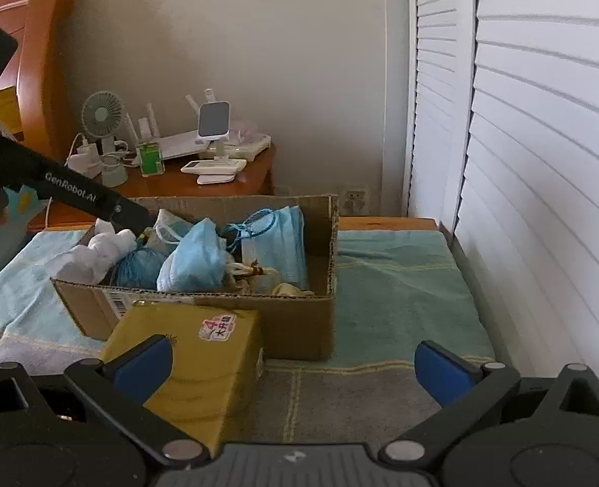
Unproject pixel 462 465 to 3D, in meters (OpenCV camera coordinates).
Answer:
(0.027, 0.037, 0.051)

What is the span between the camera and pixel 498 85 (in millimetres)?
276

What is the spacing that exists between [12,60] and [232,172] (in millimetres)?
714

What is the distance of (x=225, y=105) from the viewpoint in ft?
2.339

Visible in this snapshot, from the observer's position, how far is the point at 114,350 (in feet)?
0.662

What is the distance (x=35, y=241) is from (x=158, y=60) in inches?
23.56

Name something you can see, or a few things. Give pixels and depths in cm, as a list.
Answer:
- white cloth (95, 251): 27.8 cm
- yellow box (191, 362): 19.5 cm
- cardboard box (302, 326): 24.4 cm

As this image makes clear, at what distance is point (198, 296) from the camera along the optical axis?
0.785ft

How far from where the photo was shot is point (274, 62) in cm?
83.0

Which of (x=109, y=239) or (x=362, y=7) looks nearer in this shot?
(x=109, y=239)

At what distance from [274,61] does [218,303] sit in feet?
2.488

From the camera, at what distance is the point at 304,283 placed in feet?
0.985

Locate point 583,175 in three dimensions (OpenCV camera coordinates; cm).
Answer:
(16.3, -4.0, 16.9)

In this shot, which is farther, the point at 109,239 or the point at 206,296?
the point at 109,239

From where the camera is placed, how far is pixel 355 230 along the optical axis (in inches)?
16.12

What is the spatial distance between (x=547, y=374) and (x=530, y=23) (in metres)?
0.246

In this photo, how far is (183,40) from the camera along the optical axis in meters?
0.806

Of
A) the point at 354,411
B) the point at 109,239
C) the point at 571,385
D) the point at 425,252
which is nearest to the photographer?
the point at 571,385
